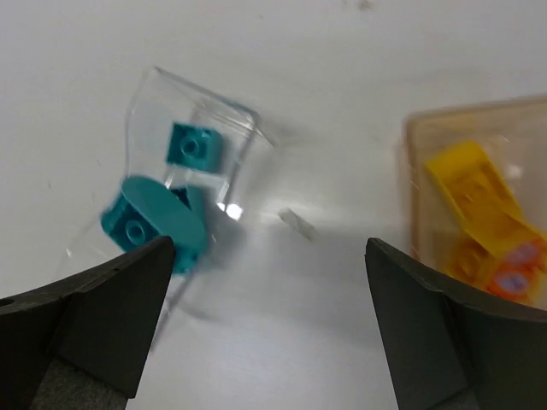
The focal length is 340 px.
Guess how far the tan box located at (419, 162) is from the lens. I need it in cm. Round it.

23cm

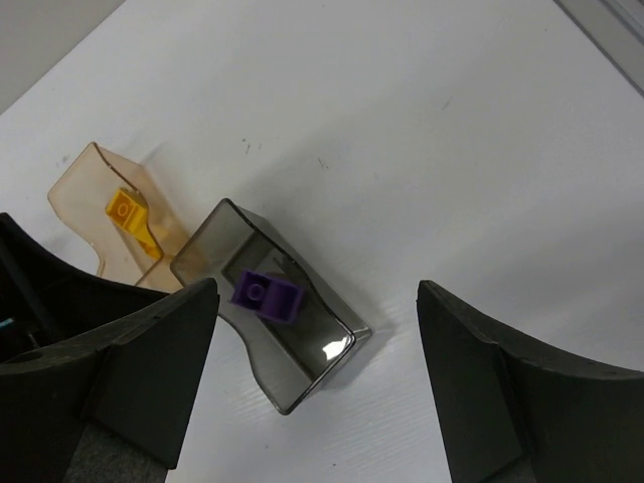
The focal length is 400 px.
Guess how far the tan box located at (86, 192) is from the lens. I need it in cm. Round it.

43cm

